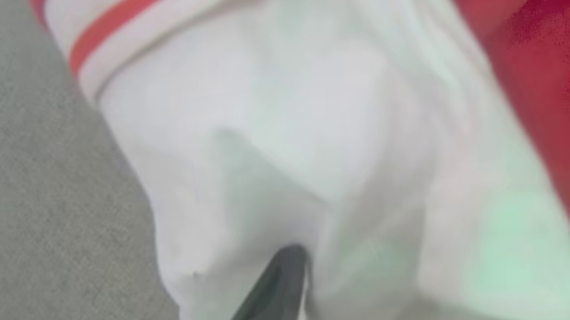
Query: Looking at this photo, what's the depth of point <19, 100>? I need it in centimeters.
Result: about 23.3 cm
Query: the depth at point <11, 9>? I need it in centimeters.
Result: about 25.4 cm
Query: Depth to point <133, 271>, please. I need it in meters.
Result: about 0.176 m
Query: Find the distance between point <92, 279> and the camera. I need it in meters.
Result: about 0.186 m
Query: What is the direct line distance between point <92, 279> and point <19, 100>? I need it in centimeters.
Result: about 9.9 cm
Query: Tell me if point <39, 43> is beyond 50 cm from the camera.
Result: no
